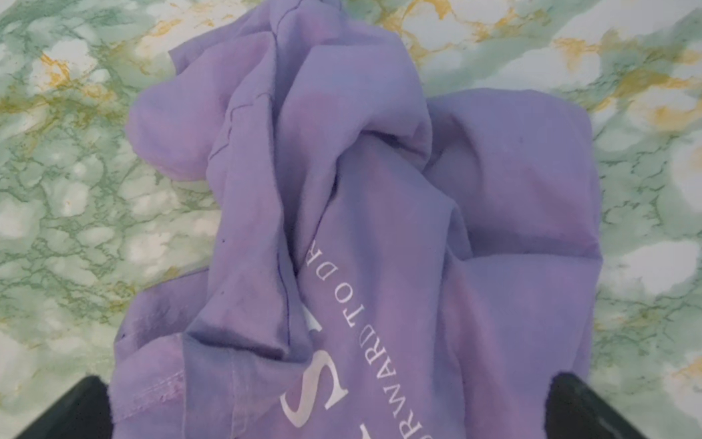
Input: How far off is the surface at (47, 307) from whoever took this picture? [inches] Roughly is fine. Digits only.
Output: 11
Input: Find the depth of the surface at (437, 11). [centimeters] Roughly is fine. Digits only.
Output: 29
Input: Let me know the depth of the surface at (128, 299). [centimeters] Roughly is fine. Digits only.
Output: 27
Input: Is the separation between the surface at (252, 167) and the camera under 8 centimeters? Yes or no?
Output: no
